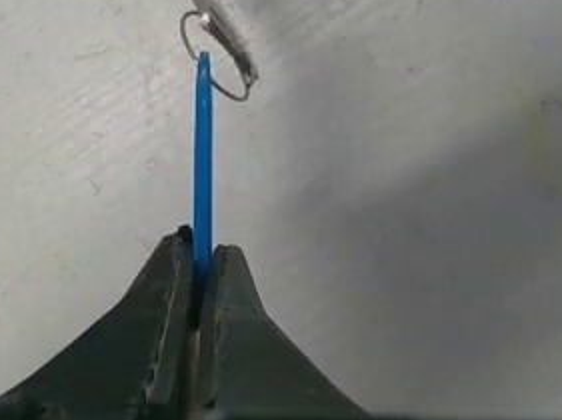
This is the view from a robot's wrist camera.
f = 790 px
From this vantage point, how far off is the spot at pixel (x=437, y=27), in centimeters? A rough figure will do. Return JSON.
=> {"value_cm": 18}
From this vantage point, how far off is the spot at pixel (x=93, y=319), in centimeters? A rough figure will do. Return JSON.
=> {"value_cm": 21}
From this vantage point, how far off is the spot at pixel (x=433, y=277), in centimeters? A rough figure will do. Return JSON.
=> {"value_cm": 19}
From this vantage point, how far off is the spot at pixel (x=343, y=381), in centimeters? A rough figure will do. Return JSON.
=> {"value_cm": 20}
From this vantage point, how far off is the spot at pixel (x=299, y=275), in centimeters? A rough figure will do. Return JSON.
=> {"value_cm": 20}
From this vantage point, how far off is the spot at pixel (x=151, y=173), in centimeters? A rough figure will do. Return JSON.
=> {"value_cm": 20}
